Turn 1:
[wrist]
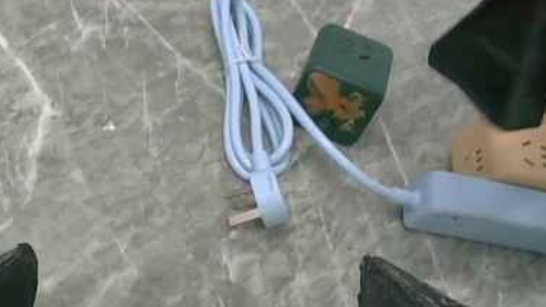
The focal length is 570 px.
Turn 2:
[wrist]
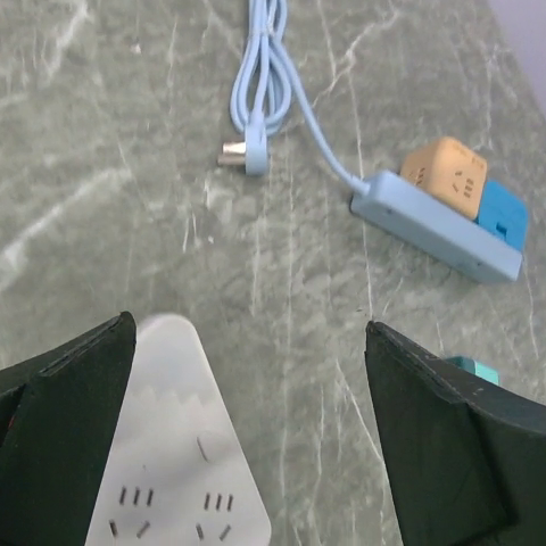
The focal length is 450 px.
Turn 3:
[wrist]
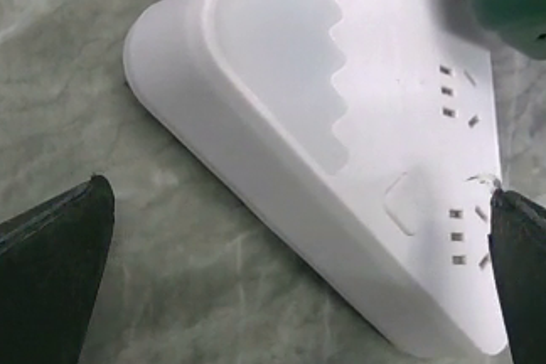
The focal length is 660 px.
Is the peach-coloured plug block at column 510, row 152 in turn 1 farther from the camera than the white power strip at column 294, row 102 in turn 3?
Yes.
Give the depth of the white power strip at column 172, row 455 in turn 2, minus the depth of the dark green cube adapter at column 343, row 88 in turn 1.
-16.3 cm.
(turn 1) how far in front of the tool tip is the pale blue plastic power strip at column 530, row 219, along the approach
13.8 cm.
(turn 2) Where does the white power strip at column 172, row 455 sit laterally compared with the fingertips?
Left: 4.0 cm.
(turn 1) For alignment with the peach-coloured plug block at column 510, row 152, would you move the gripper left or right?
Right.
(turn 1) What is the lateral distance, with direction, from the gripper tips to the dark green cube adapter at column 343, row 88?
Right: 8.7 cm.
